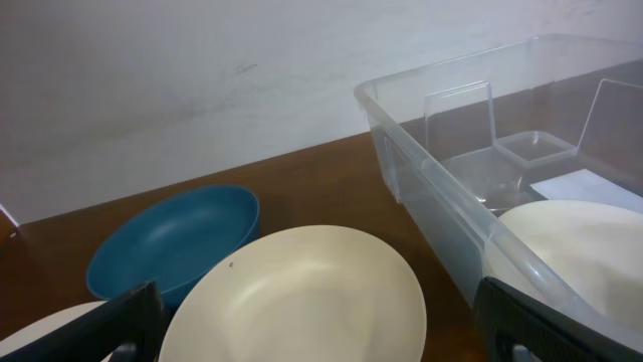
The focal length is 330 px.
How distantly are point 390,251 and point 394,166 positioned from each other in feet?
0.366

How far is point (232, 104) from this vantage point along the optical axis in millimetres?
575

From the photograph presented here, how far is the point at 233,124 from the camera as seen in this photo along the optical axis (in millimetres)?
591

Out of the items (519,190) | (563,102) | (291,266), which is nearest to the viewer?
(291,266)

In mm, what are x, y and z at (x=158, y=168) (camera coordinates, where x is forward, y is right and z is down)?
(609, -308, -25)

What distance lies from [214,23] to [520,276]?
536 mm

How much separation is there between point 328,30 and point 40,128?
51.3cm

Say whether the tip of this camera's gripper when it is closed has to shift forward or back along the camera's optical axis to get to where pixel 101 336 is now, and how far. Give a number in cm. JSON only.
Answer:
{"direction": "back", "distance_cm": 2.6}

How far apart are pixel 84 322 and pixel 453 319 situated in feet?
0.873

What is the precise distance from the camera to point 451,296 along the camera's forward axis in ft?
0.933

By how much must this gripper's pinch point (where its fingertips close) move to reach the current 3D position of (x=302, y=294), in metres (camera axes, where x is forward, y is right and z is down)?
(0.225, -0.018, 0.076)

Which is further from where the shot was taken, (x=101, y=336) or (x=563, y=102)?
(x=563, y=102)

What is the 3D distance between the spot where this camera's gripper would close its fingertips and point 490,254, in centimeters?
11.1

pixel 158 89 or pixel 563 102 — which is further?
pixel 158 89

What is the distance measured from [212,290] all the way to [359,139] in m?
0.399

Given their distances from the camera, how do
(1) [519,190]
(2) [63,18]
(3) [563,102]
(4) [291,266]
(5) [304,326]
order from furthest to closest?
(2) [63,18], (3) [563,102], (1) [519,190], (4) [291,266], (5) [304,326]

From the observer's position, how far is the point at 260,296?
32.0 centimetres

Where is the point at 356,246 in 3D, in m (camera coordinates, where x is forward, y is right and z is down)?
(0.312, 0.032, 0.062)

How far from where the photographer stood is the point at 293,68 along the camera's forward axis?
561 mm

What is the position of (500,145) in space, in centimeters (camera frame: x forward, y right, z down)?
(47.4, 26.0, -5.3)

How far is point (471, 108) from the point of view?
0.449 meters

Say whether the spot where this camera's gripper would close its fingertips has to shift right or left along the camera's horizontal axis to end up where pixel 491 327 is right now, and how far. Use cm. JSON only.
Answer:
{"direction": "right", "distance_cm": 4.7}

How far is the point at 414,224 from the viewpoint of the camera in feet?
1.228

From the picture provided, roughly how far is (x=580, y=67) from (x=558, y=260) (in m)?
0.269

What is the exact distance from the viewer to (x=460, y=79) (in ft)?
1.417

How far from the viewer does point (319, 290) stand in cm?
32.1
